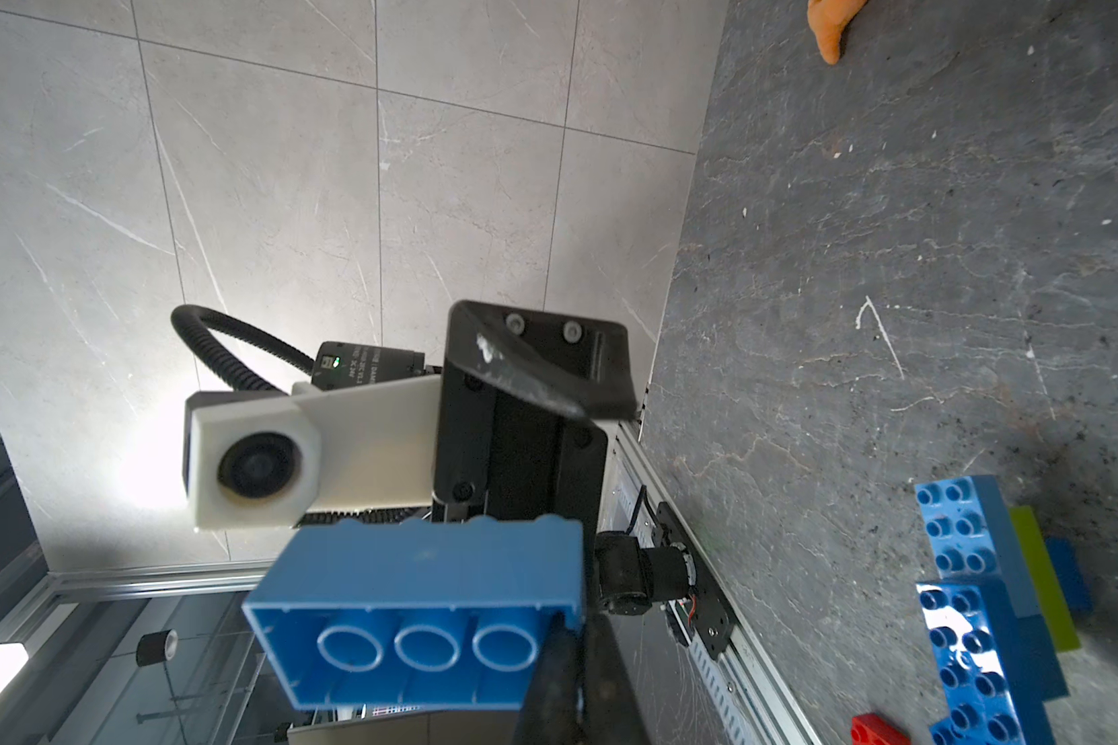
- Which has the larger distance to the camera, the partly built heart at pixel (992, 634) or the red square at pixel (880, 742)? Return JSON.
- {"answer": "red square"}
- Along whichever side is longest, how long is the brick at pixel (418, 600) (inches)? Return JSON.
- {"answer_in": 2.9}
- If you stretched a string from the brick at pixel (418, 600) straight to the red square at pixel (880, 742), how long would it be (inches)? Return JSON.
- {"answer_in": 15.2}
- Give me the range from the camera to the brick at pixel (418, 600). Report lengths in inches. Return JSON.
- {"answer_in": 3.8}
